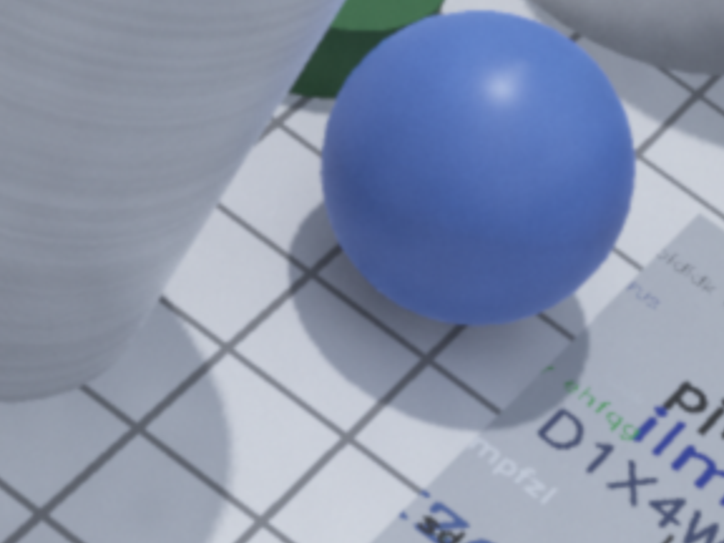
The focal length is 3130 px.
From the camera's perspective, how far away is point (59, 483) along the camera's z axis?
0.523 metres

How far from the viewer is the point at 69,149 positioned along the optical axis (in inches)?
18.67

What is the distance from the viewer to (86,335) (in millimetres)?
521

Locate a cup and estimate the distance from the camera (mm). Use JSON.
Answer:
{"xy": [31, 61], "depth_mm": 459}

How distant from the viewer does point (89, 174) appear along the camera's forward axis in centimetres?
48.0

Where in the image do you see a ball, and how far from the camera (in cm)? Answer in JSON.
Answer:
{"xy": [478, 167], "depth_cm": 53.5}
